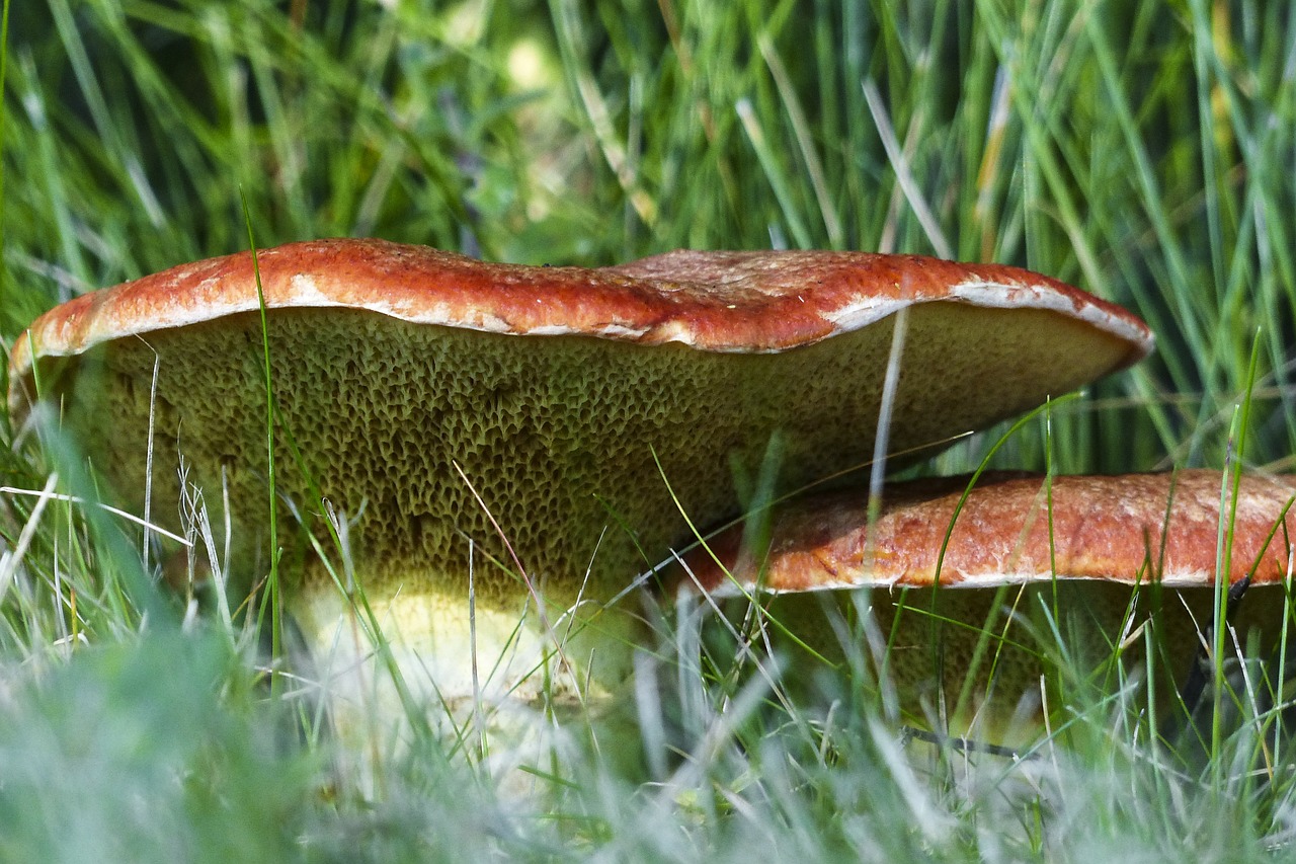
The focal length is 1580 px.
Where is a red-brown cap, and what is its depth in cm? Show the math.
Location: (569, 295)
Endpoints: (17, 341), (1137, 318)
Apparent span = sqrt((1137 - 17)^2 + (341 - 318)^2) = 1120 px
Real span: about 10.5 cm
Distance from the camera = focal length * real span / apparent span = 1580 * 10.5 / 1120 = 14.8 cm
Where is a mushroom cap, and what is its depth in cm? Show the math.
Location: (546, 388)
Endpoints: (17, 403), (1144, 349)
Apparent span = sqrt((1144 - 17)^2 + (403 - 349)^2) = 1128 px
Real span: about 11.5 cm
Distance from the camera = focal length * real span / apparent span = 1580 * 11.5 / 1128 = 16.1 cm
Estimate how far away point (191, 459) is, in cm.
17.4
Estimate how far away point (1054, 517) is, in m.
0.168
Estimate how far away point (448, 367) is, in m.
0.151
